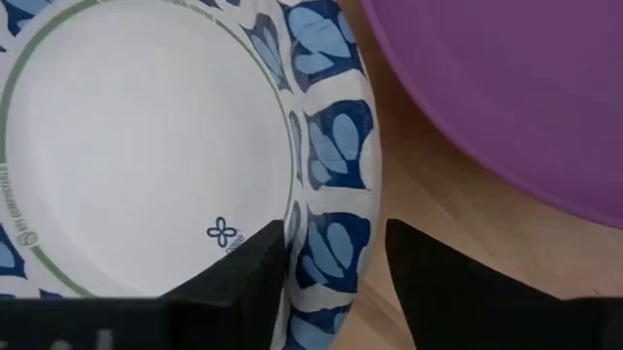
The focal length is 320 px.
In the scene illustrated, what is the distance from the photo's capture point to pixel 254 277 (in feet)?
0.220

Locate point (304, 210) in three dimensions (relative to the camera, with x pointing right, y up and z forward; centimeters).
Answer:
(-0.2, -1.0, 9.2)

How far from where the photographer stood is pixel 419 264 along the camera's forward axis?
0.081 m

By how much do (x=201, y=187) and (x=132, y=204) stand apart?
0.032 metres

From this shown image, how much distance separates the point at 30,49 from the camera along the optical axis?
123 mm

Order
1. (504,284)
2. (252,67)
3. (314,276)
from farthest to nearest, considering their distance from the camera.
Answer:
(252,67) > (314,276) > (504,284)

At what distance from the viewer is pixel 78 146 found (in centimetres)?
13.1

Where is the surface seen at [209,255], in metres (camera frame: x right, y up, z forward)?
(-0.041, -0.032, 0.129)

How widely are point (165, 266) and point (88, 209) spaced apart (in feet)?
0.139

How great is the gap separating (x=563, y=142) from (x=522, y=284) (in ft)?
0.223

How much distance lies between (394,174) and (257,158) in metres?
0.052

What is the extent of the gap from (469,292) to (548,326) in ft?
0.059

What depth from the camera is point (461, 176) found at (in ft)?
0.374

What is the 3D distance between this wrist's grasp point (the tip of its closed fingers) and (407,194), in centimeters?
3.0

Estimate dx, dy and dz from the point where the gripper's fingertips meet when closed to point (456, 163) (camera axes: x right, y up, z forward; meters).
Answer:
(0.042, 0.023, 0.005)

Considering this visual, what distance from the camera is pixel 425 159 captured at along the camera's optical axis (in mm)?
115

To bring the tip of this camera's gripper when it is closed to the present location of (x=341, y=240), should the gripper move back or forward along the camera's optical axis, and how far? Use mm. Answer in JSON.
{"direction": "back", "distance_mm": 30}

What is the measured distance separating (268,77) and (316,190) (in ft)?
0.160

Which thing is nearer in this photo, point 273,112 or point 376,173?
point 376,173

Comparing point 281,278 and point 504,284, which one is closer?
point 504,284

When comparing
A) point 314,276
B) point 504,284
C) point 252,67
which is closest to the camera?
point 504,284

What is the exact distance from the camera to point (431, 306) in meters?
0.076

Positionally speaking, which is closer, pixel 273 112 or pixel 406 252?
pixel 406 252

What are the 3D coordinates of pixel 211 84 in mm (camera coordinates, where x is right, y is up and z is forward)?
(-37, 35, 119)

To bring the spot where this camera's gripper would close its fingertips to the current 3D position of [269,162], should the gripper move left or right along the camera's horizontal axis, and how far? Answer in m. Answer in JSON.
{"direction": "left", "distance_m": 0.026}

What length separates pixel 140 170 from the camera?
130mm

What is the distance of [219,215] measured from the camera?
12.7 cm
